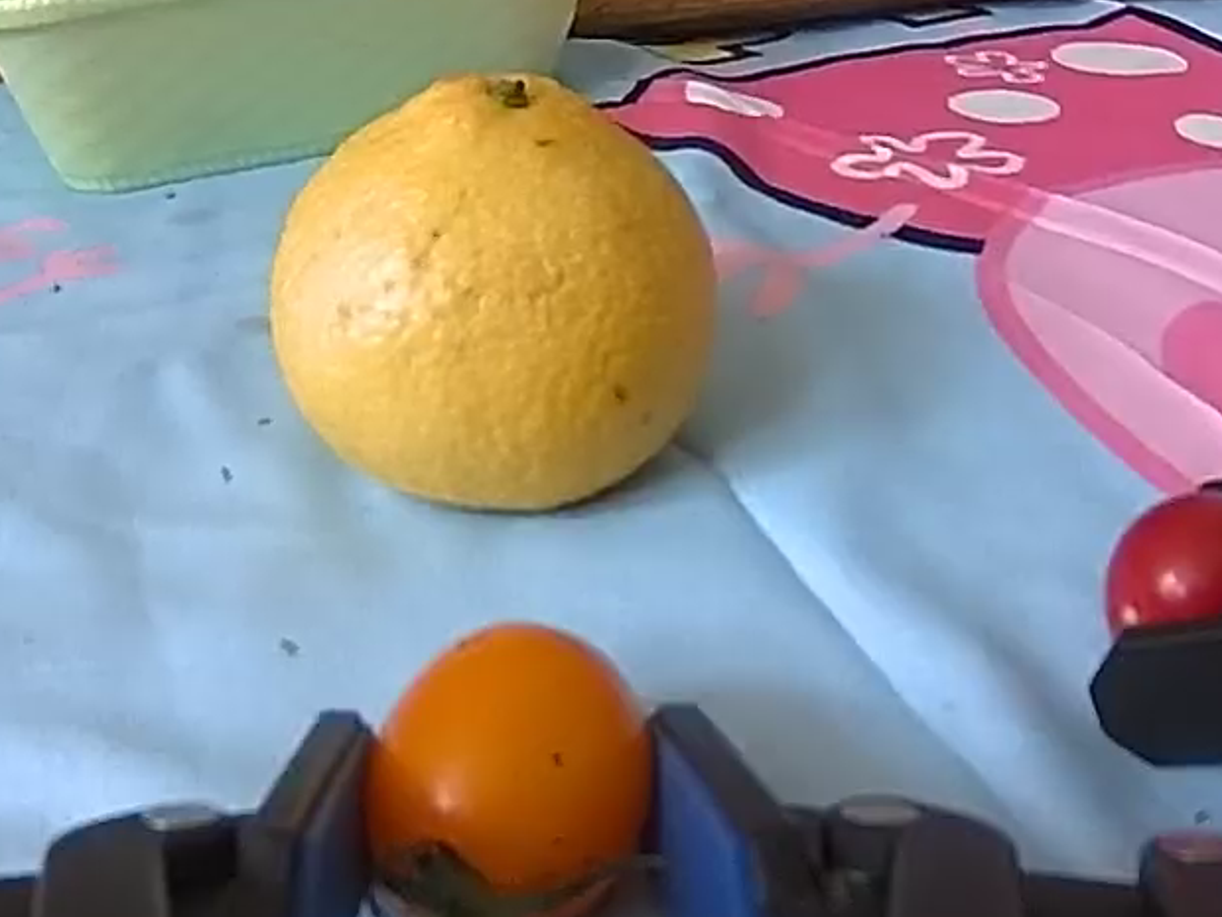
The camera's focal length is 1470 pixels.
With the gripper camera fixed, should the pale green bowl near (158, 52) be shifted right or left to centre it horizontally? right
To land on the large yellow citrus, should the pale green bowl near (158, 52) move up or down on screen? down
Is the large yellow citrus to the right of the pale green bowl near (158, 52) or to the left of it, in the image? right
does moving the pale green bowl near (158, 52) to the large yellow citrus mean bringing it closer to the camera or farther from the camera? closer
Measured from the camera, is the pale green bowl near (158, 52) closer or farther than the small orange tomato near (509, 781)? farther
